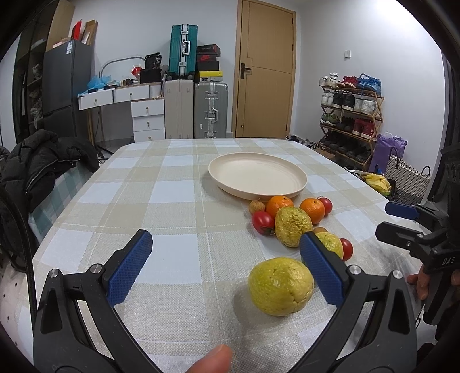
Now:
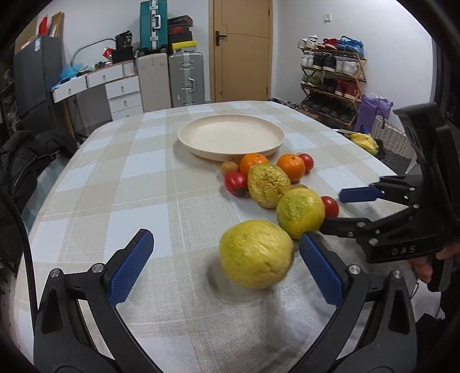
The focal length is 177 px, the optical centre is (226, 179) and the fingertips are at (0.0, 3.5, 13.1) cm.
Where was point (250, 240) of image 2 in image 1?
[279, 273]
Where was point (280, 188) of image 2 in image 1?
[304, 230]
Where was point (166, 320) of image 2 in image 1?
[192, 340]
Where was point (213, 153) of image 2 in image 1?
[241, 191]
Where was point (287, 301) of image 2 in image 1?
[303, 329]
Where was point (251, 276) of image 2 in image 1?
[277, 303]
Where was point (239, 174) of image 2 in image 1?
[267, 214]
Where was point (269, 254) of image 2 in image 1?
[294, 286]
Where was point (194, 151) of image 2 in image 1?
[223, 187]
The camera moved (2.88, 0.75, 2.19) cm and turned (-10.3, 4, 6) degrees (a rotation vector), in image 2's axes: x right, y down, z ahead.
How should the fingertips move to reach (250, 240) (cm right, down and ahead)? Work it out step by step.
Same point in image 1: (279, 273)
Lens distortion: too large to triangulate
Estimated depth ≈ 12.5 cm
Right of the camera ≈ 1.8 cm
Down from the camera ≈ 4.5 cm
Offset = (right, down, depth) - fingertips = (1.8, 4.5, 12.5) - (0.0, 3.5, 13.1) = (1.8, 1.0, -0.6) cm
Between the fingers? yes
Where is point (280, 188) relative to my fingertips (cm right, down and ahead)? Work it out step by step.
Same point in image 1: (304, 230)
Lens distortion: too large to triangulate
Estimated depth ≈ 21.3 cm
Right of the camera ≈ 6.8 cm
Down from the camera ≈ 1.1 cm
Offset = (right, down, depth) - fingertips = (6.8, 1.1, 21.3) - (0.0, 3.5, 13.1) = (6.8, -2.4, 8.2) cm
Between the fingers? no
